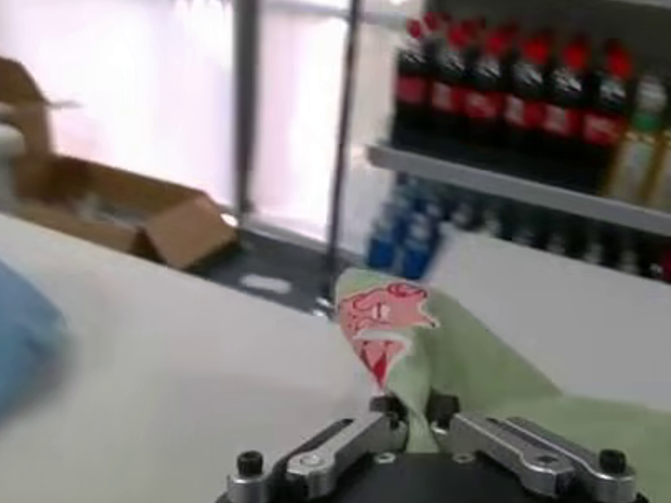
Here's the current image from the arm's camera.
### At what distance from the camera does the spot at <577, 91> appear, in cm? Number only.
88.4

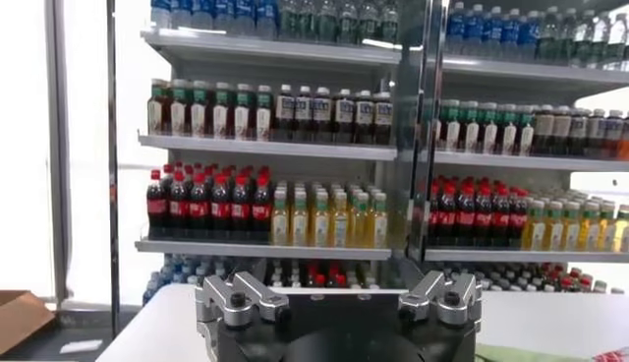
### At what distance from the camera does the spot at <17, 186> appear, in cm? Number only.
150.7

